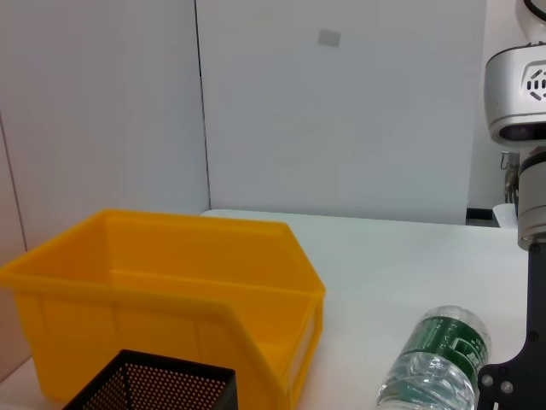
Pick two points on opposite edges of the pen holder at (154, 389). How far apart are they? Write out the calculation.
Physical span ≈ 7.6 cm
Edges: (92, 380), (235, 380)
Apparent span = 235 - 92 = 143 px
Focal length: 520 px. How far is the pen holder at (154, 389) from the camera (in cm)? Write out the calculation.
Depth = focal length × physical span / apparent span = 520 × 7.6 / 143 = 27.6 cm
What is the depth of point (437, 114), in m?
0.725
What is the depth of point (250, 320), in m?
0.475
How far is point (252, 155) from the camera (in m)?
0.821
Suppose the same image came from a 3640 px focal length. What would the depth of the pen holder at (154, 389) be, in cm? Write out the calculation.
Depth = focal length × physical span / apparent span = 3640 × 7.6 / 143 = 193.5 cm
